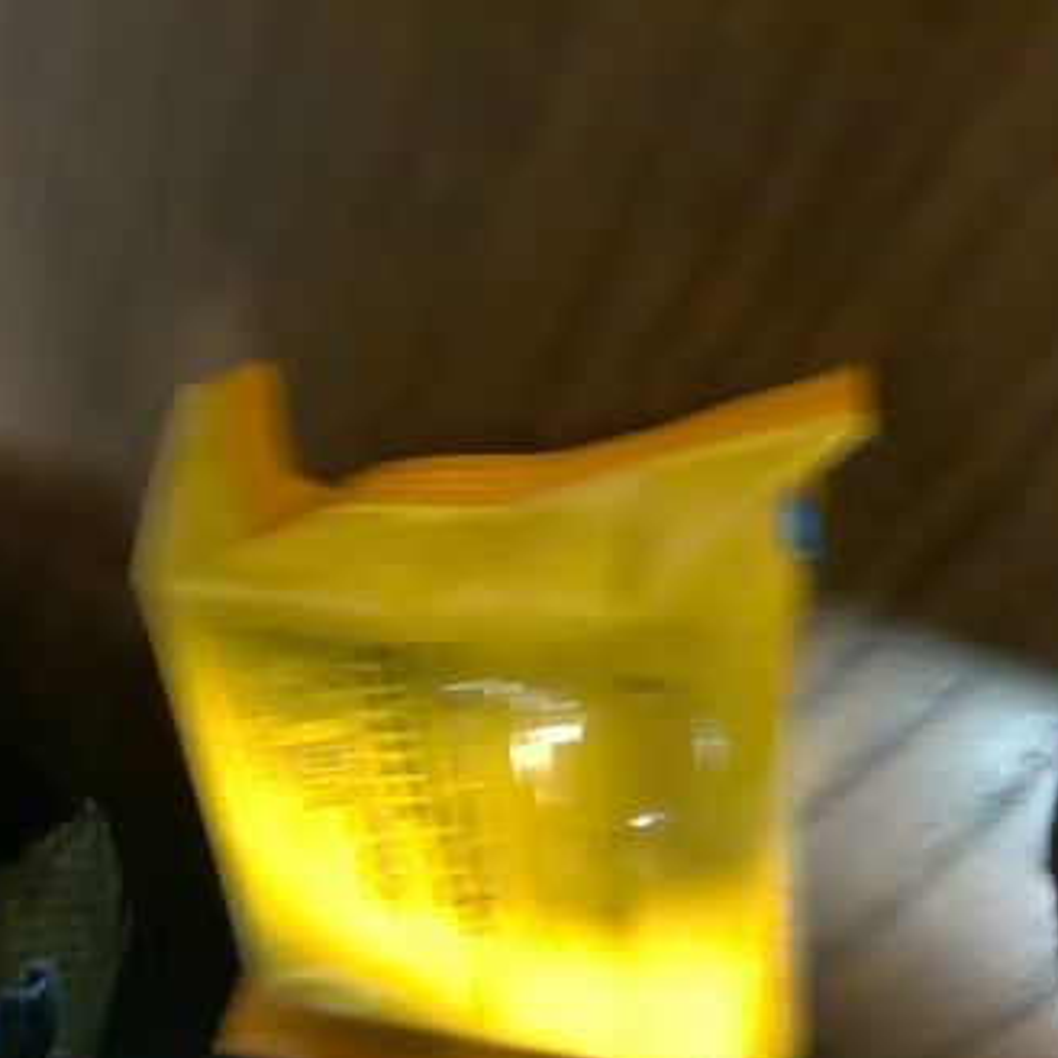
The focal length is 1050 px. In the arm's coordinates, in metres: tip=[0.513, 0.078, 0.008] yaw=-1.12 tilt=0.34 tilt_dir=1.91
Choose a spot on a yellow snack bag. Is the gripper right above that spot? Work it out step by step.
Yellow snack bag: pixel (475, 633)
Where the gripper would land: (575, 879)
Gap right in the image ~ -0.005 m
Gap up in the image ~ 0.029 m
Image right, in the arm's axes = (cos(yaw), sin(yaw)) = (cos(-1.12), sin(-1.12)) = (0.436, -0.900)
Image up, in the arm's axes = (-sin(yaw), cos(yaw)) = (0.900, 0.436)
Move = gap right * image right + gap up * image up = -0.005 * (0.436, -0.900) + 0.029 * (0.900, 0.436) = (0.024, 0.017) m
Target = tip + move = (0.513, 0.078) + (0.024, 0.017) = (0.537, 0.095) m
Distance to move = sqrt(0.024**2 + 0.017**2) = 0.029 m
Lined up (within 0.02 m)? 0.029 >= 0.02, so no
